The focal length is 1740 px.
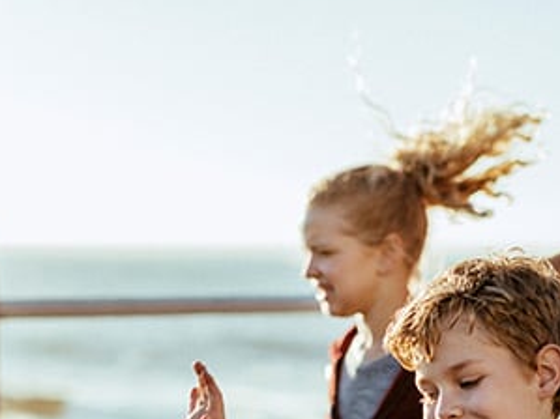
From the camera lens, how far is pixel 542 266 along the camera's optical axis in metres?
2.14

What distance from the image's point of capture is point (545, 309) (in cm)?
206

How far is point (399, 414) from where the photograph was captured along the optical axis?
2.72 meters

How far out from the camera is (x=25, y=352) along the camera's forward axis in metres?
37.5

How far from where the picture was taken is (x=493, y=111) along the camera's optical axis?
10.0 ft

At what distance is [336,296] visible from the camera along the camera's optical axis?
2881 mm

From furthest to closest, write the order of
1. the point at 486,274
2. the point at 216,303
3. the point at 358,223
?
the point at 216,303, the point at 358,223, the point at 486,274

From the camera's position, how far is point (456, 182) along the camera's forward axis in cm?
305

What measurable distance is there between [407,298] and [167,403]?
28.7 meters

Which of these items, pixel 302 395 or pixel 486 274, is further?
pixel 302 395

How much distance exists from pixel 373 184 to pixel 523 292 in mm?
928

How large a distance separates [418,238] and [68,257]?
78973 mm

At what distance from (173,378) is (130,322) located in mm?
6115

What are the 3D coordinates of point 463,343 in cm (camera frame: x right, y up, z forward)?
(21, -16, 203)

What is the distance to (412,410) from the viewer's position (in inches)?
107

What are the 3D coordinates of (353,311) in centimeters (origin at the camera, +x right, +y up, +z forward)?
(12, -17, 289)

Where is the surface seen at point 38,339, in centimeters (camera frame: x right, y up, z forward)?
(-524, -285, 3866)

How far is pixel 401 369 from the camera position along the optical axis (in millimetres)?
2748

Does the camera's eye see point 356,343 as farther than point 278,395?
No

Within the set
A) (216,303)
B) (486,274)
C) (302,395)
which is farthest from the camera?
(302,395)

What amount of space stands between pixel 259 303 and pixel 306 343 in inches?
1262

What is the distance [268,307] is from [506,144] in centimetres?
99
